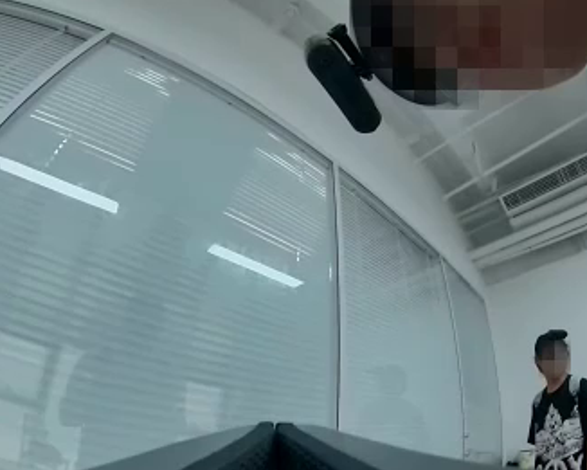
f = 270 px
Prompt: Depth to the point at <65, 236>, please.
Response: Roughly 43.4 cm

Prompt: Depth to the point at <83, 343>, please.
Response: Roughly 37.3 cm

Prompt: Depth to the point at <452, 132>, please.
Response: Roughly 204.2 cm

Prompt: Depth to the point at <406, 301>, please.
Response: Roughly 113.8 cm

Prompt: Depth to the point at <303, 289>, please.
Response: Roughly 77.1 cm

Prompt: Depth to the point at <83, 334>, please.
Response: Roughly 38.0 cm

